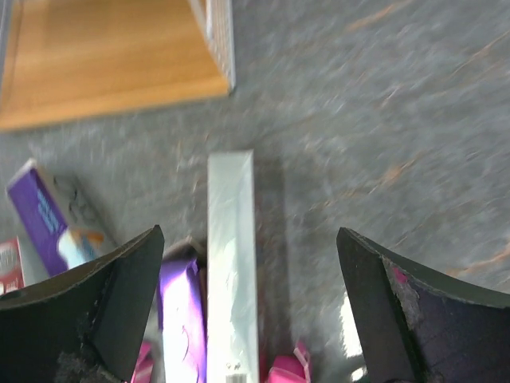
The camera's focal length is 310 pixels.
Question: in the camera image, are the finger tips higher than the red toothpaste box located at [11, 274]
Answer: Yes.

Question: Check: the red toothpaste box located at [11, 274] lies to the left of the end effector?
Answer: Yes.

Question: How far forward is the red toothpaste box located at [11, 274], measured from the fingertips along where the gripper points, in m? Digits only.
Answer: 0.054

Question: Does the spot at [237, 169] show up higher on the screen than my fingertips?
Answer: Yes.

